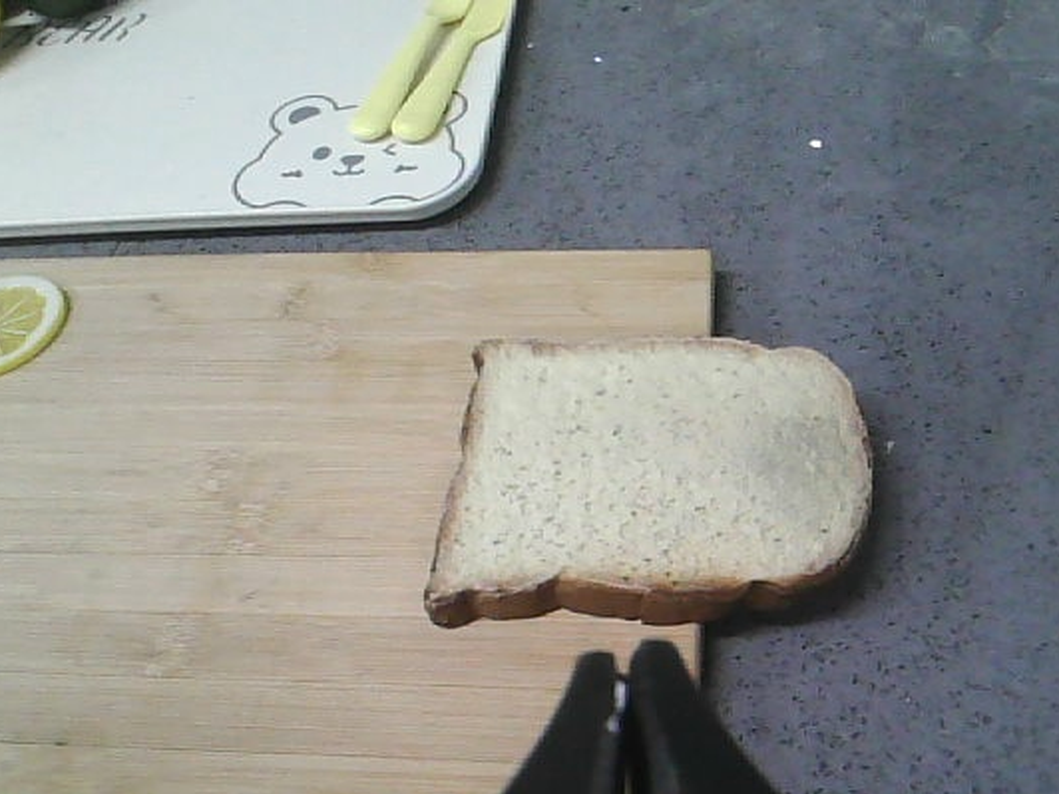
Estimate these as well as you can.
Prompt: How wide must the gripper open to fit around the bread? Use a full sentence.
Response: The real-world width of the bread is close to 14 cm.

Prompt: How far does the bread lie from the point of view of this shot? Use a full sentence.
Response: Measured from the camera, the bread is 32 cm away.

